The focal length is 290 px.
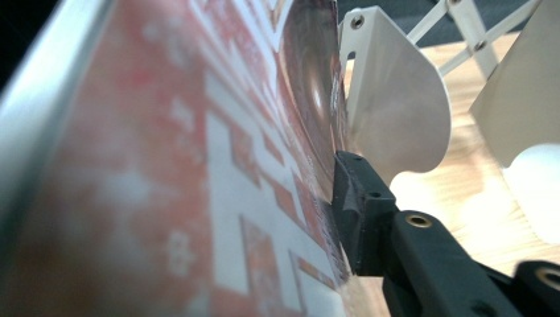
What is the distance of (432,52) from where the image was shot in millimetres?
386

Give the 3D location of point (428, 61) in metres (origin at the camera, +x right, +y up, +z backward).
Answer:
(0.079, 0.052, -0.153)

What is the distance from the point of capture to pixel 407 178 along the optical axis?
0.288 meters

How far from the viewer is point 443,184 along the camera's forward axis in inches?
11.08

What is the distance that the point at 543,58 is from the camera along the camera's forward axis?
0.211 metres

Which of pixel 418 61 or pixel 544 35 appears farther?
pixel 544 35

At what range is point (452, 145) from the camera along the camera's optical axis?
305 millimetres

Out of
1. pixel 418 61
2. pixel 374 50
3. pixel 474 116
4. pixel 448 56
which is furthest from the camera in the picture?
pixel 448 56

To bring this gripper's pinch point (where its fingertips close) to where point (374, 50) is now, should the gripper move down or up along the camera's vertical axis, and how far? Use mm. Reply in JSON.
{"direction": "up", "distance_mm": 79}

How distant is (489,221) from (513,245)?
2.5cm

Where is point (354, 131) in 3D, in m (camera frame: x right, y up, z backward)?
(0.072, 0.027, -0.277)

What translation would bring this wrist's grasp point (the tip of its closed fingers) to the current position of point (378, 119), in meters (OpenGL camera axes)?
(0.069, 0.034, -0.118)

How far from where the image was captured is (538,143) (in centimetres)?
22.5

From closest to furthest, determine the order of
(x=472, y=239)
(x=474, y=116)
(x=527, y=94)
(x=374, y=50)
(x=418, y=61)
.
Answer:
(x=418, y=61)
(x=374, y=50)
(x=527, y=94)
(x=472, y=239)
(x=474, y=116)

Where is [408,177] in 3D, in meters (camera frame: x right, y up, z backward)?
(0.130, -0.019, -0.289)

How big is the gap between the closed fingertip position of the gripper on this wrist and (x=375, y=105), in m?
0.140

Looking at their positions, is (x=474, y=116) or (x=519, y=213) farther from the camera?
(x=474, y=116)

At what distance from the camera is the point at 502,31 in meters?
0.228

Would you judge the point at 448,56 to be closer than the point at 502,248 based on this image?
No

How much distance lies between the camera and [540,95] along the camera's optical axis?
0.711 feet

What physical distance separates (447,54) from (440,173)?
19.0cm

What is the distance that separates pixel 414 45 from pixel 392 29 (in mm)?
22

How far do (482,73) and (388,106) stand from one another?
0.424 ft

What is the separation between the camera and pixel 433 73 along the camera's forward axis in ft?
0.497

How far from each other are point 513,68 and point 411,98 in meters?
0.135

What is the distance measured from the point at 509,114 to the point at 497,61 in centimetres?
4.8
